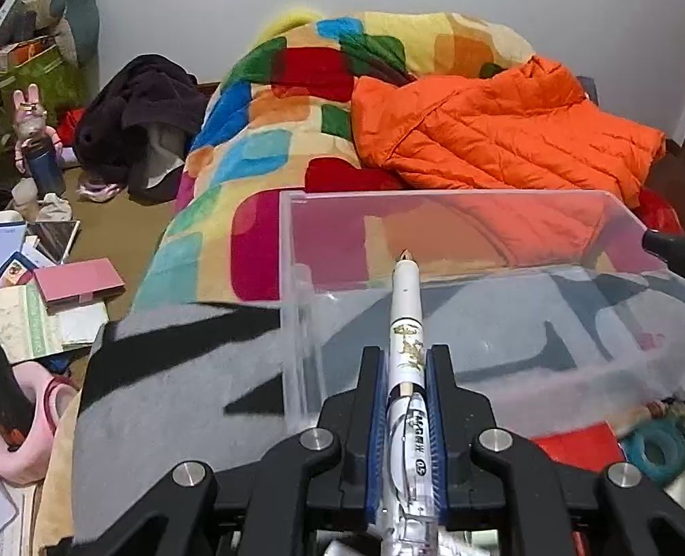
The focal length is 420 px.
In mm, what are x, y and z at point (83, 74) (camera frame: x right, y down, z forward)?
(-1099, -788, 1318)

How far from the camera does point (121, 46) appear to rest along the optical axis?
4.472ft

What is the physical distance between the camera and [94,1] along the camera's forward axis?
3.823 feet

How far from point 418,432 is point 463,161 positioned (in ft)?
1.659

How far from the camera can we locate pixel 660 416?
19.1 centimetres

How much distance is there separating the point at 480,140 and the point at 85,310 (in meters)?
0.646

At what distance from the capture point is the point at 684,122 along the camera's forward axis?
1.706m

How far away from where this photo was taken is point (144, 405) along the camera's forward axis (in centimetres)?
22.3

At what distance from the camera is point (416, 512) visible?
7.2 cm

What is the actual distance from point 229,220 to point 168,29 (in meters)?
1.405

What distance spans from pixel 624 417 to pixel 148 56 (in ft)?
3.621

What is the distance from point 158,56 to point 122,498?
991 millimetres

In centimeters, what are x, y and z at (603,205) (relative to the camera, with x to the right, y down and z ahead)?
(20.7, -5.7, 28.4)

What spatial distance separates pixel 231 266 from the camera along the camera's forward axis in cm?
42.3

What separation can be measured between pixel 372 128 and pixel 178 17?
1289 mm

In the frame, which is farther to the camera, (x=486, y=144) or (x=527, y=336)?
(x=486, y=144)

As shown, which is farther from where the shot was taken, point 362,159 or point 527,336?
point 362,159

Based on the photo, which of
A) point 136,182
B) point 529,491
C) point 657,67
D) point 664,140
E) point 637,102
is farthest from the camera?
point 637,102

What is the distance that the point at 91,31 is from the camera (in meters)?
1.196

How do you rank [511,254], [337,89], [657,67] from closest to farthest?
1. [511,254]
2. [337,89]
3. [657,67]

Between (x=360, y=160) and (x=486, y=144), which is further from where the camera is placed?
(x=360, y=160)

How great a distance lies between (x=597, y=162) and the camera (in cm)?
47.7

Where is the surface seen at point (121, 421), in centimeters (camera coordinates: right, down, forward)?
(-13.5, 8.6, 21.5)
